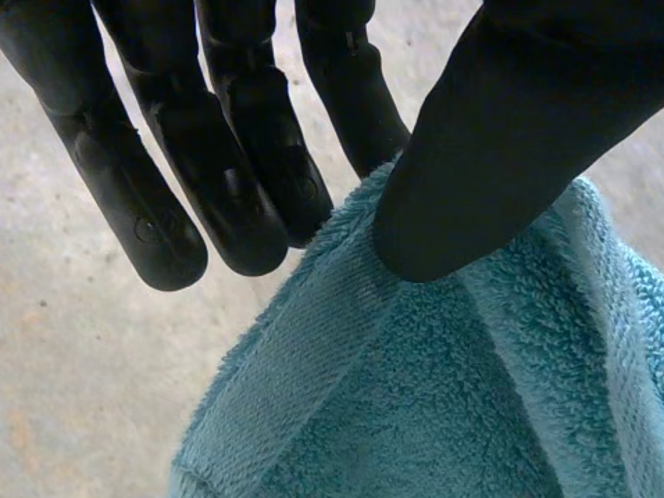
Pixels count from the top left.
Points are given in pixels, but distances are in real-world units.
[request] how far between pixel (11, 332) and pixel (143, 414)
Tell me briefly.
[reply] About 20.1 centimeters apart.
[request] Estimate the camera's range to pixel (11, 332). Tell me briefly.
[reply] 67.8 centimeters from the camera.
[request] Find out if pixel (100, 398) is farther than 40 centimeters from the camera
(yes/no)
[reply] yes
